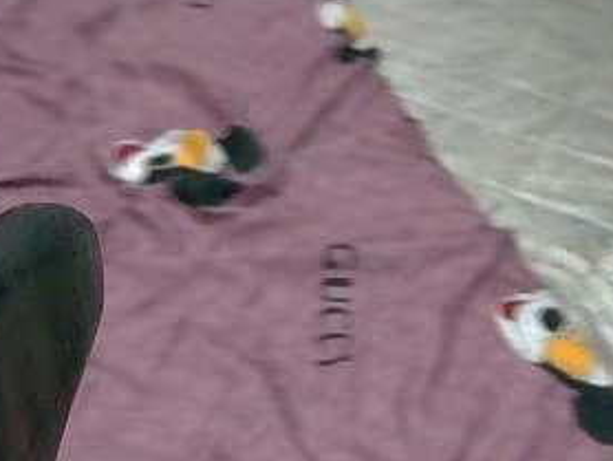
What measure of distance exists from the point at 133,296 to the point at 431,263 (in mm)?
211

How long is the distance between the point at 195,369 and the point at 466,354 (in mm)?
176

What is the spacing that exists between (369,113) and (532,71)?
0.256 meters

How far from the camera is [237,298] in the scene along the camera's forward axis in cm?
60.5

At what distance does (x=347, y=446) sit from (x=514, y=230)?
29.7 cm

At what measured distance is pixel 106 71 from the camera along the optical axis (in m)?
0.806

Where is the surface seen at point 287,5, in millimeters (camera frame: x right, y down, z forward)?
(-20, -235, 931)

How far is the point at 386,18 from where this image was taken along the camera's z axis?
3.384ft

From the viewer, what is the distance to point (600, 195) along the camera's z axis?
2.637 feet

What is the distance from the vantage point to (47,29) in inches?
33.42

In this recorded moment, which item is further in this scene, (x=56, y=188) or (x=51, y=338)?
(x=56, y=188)

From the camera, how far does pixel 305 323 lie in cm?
59.6

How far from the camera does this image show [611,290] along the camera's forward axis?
0.705 m

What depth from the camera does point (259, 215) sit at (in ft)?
2.193

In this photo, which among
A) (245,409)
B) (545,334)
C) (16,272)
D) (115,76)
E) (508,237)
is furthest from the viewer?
(115,76)

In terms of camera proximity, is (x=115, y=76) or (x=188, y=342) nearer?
(x=188, y=342)

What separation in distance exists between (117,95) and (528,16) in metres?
0.554

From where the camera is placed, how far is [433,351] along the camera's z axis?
1.929ft

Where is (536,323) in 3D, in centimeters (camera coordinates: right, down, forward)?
(15.9, 6.4, 62.3)

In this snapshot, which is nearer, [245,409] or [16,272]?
[16,272]

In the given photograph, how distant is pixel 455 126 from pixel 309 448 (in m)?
0.438

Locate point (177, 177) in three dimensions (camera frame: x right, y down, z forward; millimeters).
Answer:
(-99, -41, 688)

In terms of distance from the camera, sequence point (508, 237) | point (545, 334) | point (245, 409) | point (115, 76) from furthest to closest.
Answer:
point (115, 76) > point (508, 237) > point (545, 334) > point (245, 409)
